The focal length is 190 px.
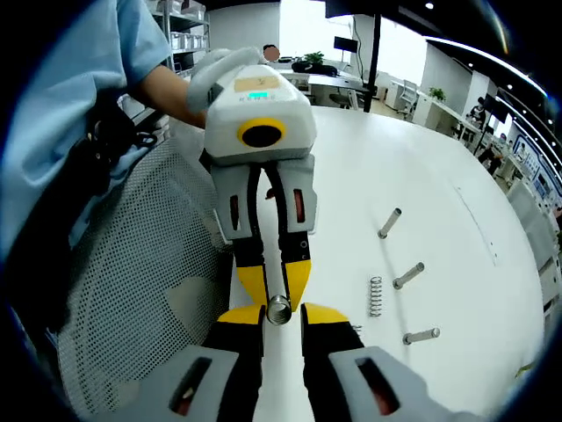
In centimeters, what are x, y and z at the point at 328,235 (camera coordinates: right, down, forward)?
(6.5, 2.5, 26.6)

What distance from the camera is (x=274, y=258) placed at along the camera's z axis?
0.794ft

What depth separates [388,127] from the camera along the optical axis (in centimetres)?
57.2

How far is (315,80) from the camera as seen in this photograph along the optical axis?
75.0 centimetres

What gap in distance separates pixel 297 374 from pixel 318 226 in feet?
0.68

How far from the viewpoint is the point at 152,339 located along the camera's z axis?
0.395 feet

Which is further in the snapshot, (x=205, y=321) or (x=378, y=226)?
(x=378, y=226)

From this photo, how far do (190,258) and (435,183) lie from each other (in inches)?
22.50

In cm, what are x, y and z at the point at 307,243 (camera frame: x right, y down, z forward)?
(1.8, 2.0, 14.0)

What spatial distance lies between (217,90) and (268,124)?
0.135 feet

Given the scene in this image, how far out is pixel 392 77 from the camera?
2.95 metres

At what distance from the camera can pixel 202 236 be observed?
9.79 inches

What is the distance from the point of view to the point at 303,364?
6.15 inches

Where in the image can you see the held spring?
(278,309)

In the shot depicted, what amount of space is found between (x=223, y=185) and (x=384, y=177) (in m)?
0.36

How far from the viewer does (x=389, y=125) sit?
0.60 meters

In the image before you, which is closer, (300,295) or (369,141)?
(300,295)
